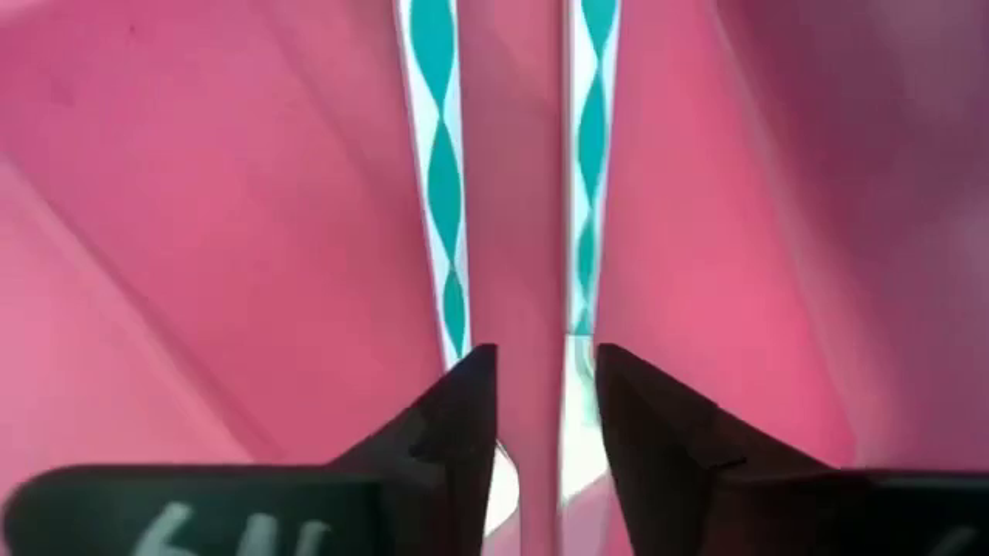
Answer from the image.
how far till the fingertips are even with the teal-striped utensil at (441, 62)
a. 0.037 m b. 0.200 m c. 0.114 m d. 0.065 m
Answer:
a. 0.037 m
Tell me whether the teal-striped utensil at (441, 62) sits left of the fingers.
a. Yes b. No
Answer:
a. Yes
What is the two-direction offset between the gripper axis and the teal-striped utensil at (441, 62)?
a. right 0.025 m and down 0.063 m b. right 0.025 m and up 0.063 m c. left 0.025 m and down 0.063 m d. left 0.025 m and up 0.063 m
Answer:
d. left 0.025 m and up 0.063 m
